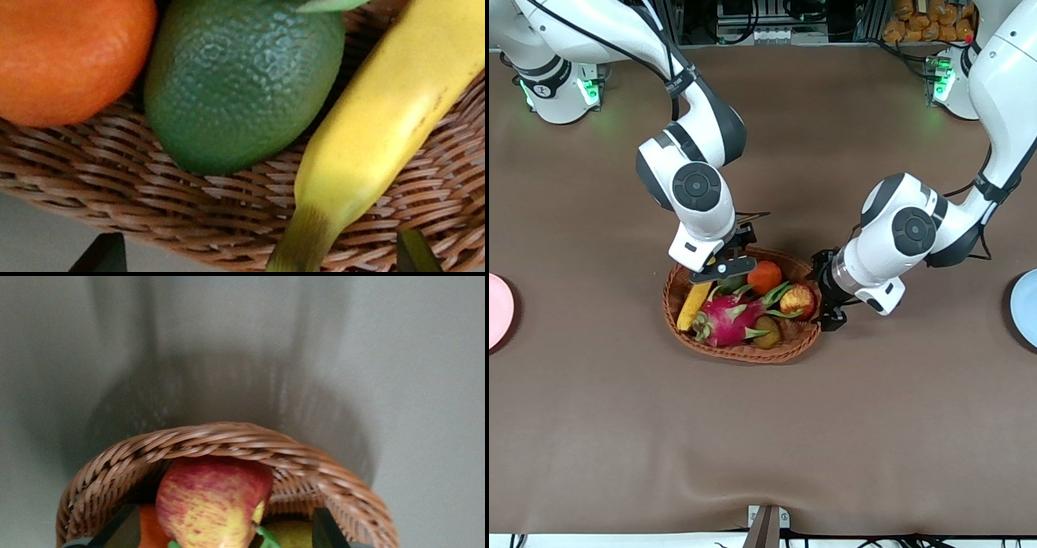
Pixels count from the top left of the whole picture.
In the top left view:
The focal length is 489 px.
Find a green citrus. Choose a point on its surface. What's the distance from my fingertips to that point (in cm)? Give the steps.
Where the fingertips would meet: pixel (262, 243), depth ≈ 16.4 cm
Green citrus: pixel (242, 57), depth ≈ 14.9 cm
Ahead = object depth − fingertip depth = 14.9 − 16.4 = -1.5 cm
Right of the fingertips ≈ -0.5 cm
Down from the fingertips ≈ -6.2 cm
Straight-line distance = √(ahead² + right² + down²) = √((-1.5)² + (-0.5)² + (-6.2)²) = 6.4 cm
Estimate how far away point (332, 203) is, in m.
0.160
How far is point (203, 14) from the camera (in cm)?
15.0
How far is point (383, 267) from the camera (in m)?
0.177
